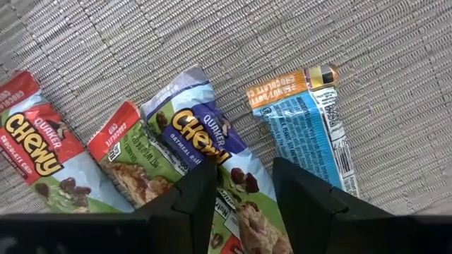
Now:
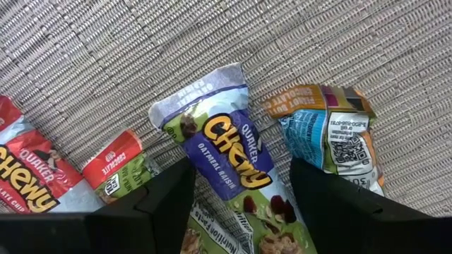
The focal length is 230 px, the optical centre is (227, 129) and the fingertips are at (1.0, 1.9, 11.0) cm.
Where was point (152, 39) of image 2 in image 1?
[156, 32]
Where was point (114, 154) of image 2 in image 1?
[116, 126]
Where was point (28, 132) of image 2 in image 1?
[43, 104]
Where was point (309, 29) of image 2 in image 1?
[285, 29]
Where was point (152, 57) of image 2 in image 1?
[155, 46]
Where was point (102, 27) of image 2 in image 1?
[115, 20]
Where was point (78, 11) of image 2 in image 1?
[96, 6]
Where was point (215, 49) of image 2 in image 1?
[207, 42]
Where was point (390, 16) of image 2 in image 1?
[350, 22]
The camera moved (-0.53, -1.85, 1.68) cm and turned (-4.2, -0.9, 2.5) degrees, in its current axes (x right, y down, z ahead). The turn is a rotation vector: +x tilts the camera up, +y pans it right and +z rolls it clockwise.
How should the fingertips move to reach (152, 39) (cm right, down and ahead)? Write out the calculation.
Match in image 1: (156, 32)
Lens distortion: small
With the camera's turn undone = (156, 32) rotated by (4.2, 0.9, -2.5) degrees = (153, 15)
Parallax in y = 15 − 39 = -24 px
Pixels from centre = 15 − 129 = -114 px
Depth = (focal length × move down − pixels from centre × move ahead) / parallax = (230 × (-1.85) − (-114) × 1.68) / (-24) = (-425.5 − (-191.52)) / (-24) = -233.98 / (-24) = 9.7 cm
Right of the camera = (x − centre x) × depth / focal length = (152 − 227) × 9.7 / 230 = -3.2 cm
Down from the camera = (y − centre y) × depth / focal length = (39 − 129) × 9.7 / 230 = -3.8 cm
From the fingertips = (right, down, depth) − fingertips = (-3.2, -3.8, 9.7) − (1.0, 1.9, 11.0) = (-4.2, -5.7, -1.3) cm
Is that point where the fingertips would close? no
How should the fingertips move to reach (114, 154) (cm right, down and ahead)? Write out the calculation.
Match in image 1: (116, 126)
Lens distortion: small
With the camera's turn undone = (116, 126) rotated by (4.2, 0.9, -2.5) degrees = (120, 114)
Parallax in y = 114 − 154 = -40 px
Pixels from centre = 114 − 129 = -15 px
Depth = (focal length × move down − pixels from centre × move ahead) / parallax = (230 × (-1.85) − (-15) × 1.68) / (-40) = (-425.5 − (-25.2)) / (-40) = -400.3 / (-40) = 10.0 cm
Right of the camera = (x − centre x) × depth / focal length = (114 − 227) × 10.0 / 230 = -4.9 cm
Down from the camera = (y − centre y) × depth / focal length = (154 − 129) × 10.0 / 230 = 1.1 cm
From the fingertips = (right, down, depth) − fingertips = (-4.9, 1.1, 10.0) − (1.0, 1.9, 11.0) = (-5.9, -0.8, -1.0) cm
Is that point where the fingertips would close? no
